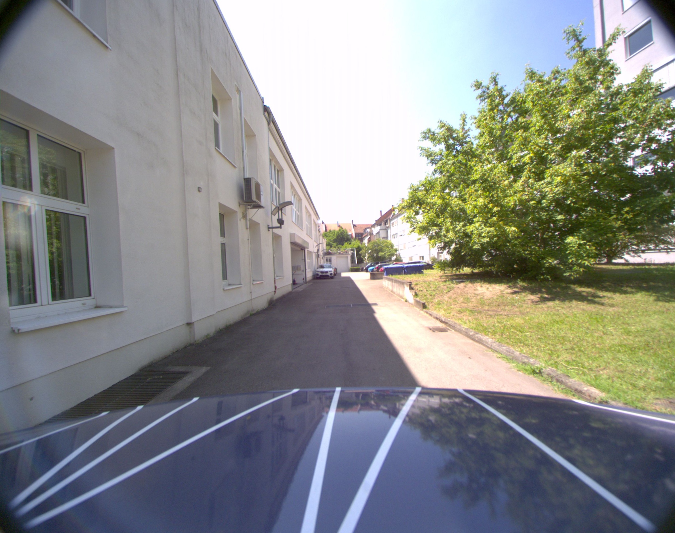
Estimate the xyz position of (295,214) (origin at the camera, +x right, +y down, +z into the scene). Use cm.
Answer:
(-346, -443, 1915)

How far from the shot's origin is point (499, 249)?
26.4 ft

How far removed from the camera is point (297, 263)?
70.8 feet

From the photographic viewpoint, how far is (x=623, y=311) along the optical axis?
5117 mm

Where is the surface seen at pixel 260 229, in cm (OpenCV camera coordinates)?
(-309, -155, 928)

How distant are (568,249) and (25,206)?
11.1m

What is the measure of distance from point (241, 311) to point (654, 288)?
11.6m

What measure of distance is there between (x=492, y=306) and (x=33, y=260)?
8918 mm

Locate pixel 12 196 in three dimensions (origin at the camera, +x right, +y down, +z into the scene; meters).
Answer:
(-3.63, -0.81, 2.64)

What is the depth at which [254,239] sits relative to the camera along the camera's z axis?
9.22 m

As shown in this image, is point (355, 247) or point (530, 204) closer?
point (530, 204)

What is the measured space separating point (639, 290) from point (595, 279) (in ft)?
6.04

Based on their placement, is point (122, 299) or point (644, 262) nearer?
point (122, 299)

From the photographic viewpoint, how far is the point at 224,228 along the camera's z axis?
7194 millimetres

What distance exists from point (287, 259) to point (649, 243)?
60.5 ft

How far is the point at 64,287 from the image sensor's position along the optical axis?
3590 millimetres

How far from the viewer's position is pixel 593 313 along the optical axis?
525 cm

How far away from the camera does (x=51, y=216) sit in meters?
2.93

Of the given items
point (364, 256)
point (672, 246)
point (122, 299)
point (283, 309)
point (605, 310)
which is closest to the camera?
point (122, 299)

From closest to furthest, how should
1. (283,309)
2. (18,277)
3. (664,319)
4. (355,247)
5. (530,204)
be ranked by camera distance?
(18,277), (664,319), (530,204), (283,309), (355,247)

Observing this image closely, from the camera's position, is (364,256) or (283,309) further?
(364,256)

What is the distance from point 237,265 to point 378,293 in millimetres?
7916

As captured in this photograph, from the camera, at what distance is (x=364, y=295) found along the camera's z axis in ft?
41.7
